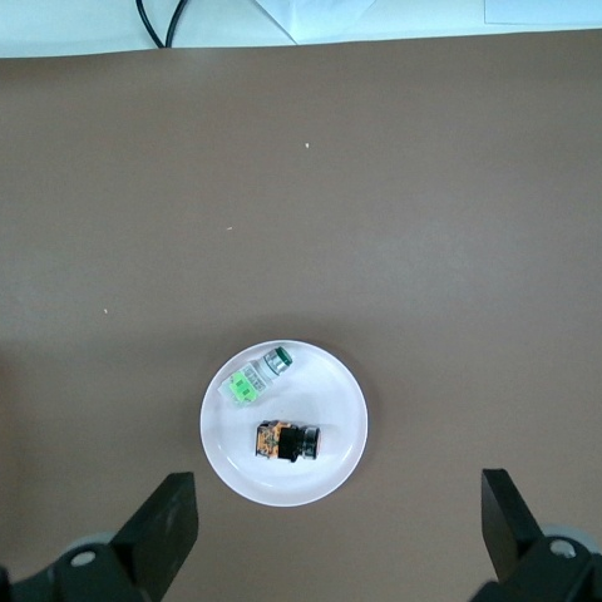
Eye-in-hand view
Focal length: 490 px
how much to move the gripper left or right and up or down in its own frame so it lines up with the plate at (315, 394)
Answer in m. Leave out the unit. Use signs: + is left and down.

+0.048, +0.088

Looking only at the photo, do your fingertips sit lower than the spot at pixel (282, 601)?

no

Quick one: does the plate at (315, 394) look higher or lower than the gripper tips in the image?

higher

